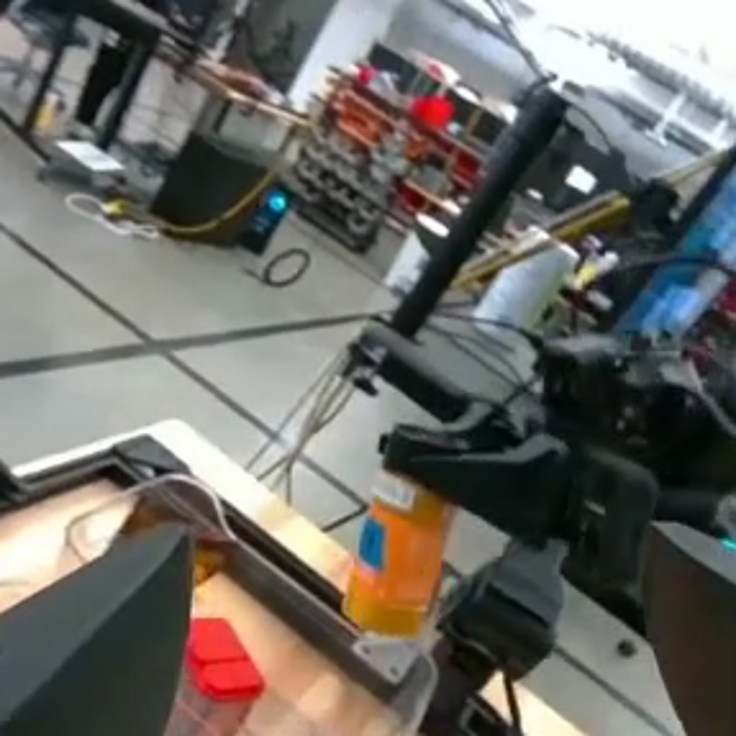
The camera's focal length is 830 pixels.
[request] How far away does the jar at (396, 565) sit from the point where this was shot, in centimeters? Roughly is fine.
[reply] 46
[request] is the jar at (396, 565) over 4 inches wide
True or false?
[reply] False.
